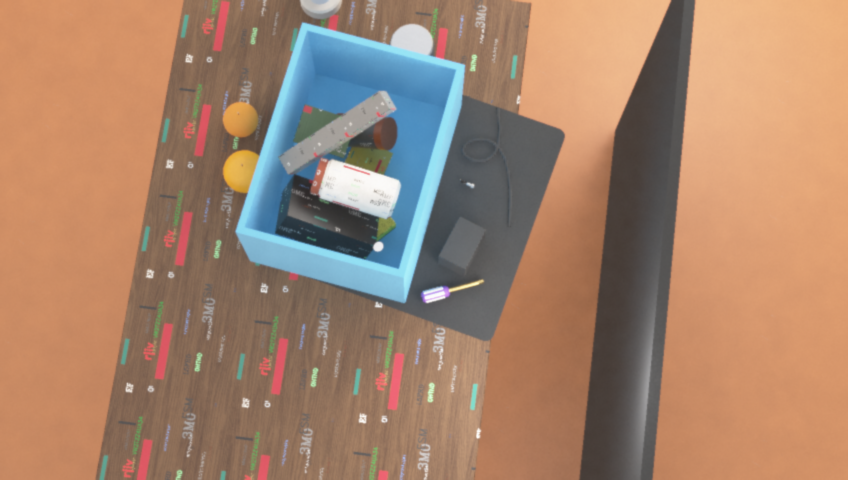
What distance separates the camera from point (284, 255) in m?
2.49

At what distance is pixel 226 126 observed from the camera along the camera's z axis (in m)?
2.65

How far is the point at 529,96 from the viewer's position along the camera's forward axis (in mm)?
3470

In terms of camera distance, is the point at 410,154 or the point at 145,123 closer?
the point at 410,154

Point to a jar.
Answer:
(355, 188)

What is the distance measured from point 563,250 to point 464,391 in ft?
2.90

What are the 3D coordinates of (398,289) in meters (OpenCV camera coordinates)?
(-0.045, 0.088, 2.504)

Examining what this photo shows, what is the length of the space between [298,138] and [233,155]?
0.485 ft

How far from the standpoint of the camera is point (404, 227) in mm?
2642

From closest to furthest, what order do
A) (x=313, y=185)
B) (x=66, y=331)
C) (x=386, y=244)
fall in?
(x=313, y=185) < (x=386, y=244) < (x=66, y=331)

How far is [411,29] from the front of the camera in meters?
2.60

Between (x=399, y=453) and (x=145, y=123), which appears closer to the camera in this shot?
(x=399, y=453)

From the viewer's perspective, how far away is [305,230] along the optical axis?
2.49 m

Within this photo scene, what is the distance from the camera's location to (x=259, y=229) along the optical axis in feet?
8.41

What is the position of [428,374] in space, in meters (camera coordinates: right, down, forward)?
(0.008, 0.247, 2.578)

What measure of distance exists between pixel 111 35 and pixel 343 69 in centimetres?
107.7

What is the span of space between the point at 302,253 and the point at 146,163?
111.4 cm

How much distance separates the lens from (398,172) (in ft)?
8.75
